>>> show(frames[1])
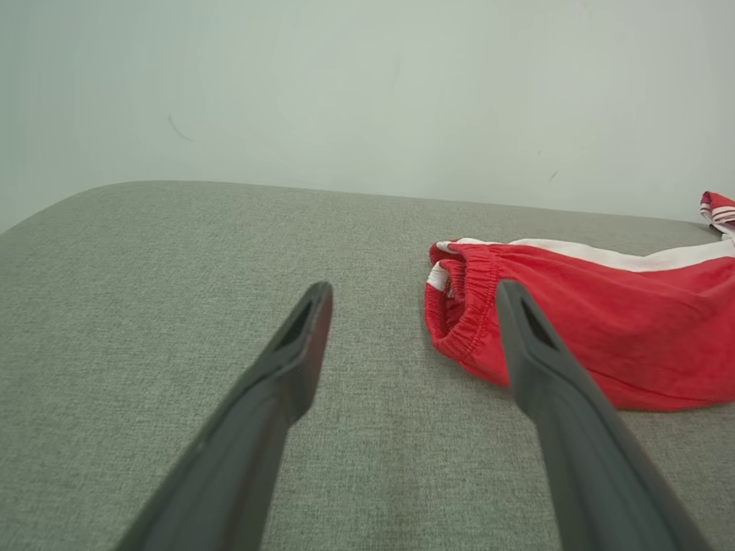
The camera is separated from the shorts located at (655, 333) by 0.197 m.
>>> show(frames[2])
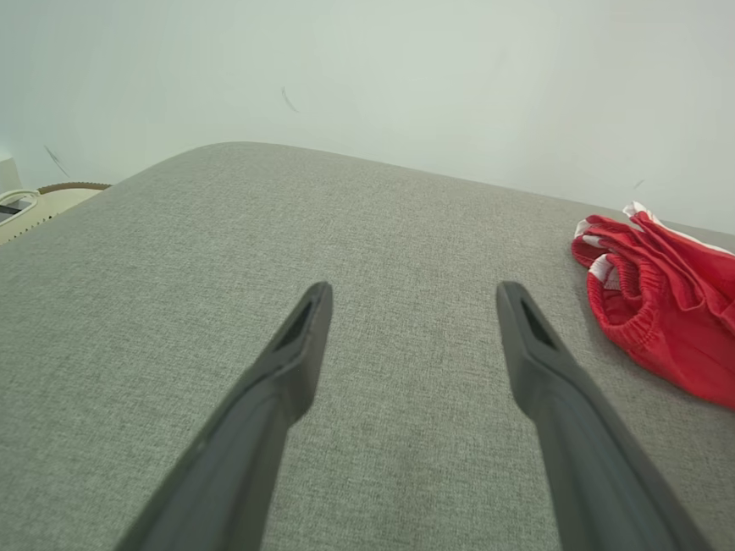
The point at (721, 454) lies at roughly 0.188 m from the camera.
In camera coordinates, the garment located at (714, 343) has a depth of 0.199 m.
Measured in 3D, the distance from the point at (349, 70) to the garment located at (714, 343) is 0.534 m.
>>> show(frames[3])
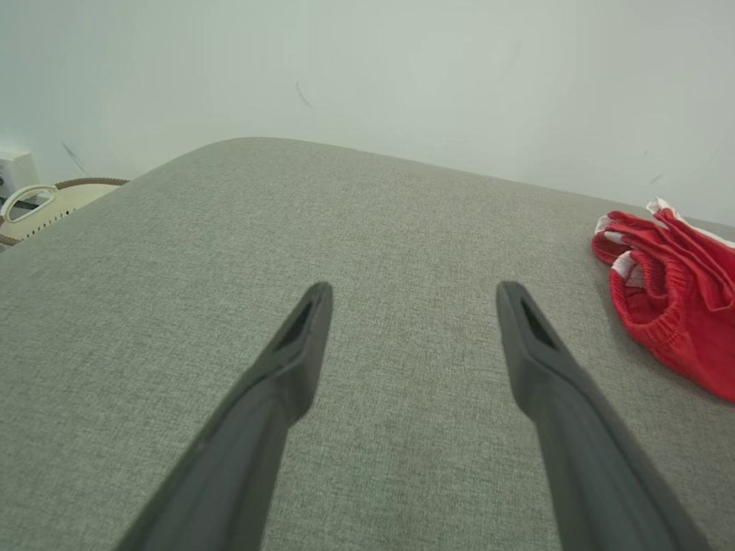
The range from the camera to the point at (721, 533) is 0.157 m.
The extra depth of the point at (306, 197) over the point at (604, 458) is 0.286 m.
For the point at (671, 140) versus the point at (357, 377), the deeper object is the point at (671, 140).
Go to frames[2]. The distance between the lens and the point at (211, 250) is 0.285 m.
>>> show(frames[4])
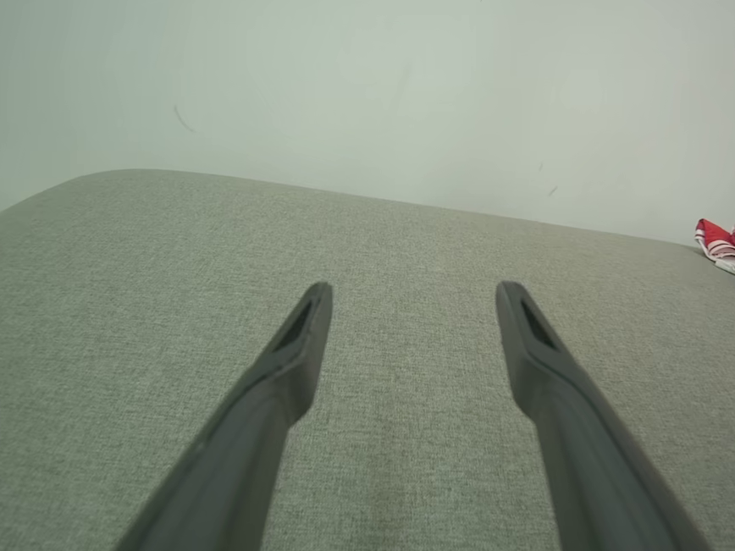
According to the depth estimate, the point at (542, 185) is 0.593 m from the camera.
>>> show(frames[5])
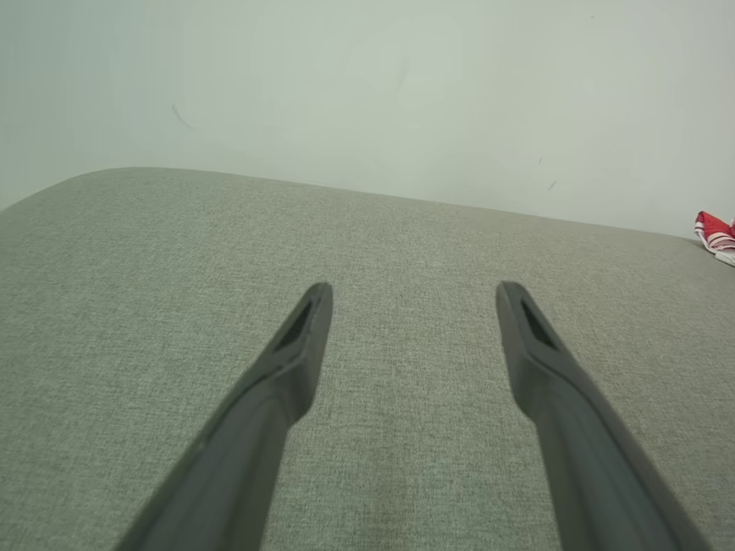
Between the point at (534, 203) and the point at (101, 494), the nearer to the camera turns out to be the point at (101, 494).
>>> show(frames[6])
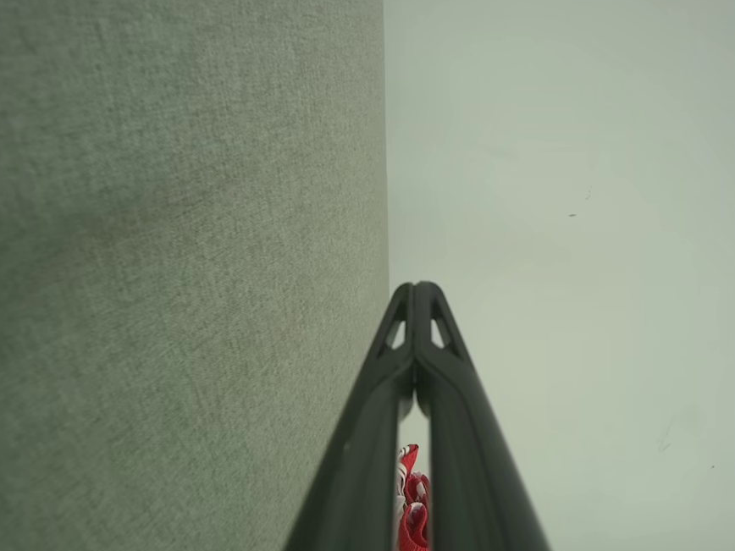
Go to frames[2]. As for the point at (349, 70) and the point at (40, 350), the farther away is the point at (349, 70).
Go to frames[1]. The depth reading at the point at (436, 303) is 0.243 m.
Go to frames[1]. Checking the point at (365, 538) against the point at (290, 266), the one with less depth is the point at (365, 538).
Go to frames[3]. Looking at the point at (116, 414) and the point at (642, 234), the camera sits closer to the point at (116, 414).
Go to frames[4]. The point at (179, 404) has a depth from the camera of 0.201 m.
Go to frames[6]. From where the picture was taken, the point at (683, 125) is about 0.355 m away.
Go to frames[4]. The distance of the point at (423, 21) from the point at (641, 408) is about 0.488 m.
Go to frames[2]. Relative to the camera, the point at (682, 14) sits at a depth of 0.451 m.
